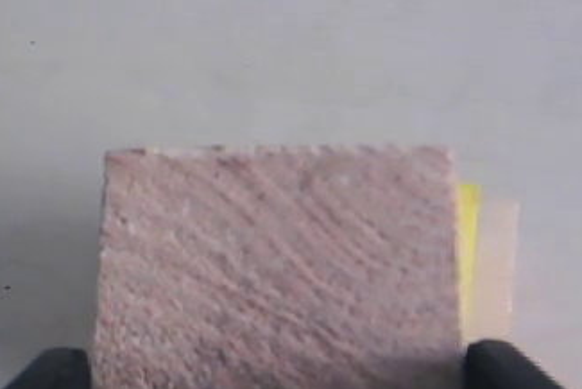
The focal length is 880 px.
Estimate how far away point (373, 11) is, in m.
0.331
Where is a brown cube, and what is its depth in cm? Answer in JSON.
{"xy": [274, 355], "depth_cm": 12.1}
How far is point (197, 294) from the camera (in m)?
0.124
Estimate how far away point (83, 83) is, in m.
0.349
